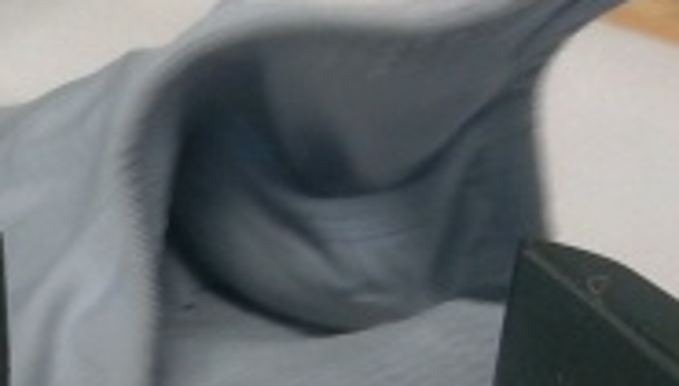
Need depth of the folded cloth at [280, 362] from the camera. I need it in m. 0.163 metres
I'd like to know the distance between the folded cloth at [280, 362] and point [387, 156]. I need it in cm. 5.2 centimetres
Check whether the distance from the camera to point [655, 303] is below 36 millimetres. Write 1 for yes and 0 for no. 0
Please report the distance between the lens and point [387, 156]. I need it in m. 0.184 metres
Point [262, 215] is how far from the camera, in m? 0.197 metres
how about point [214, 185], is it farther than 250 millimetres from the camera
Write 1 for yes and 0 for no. 0
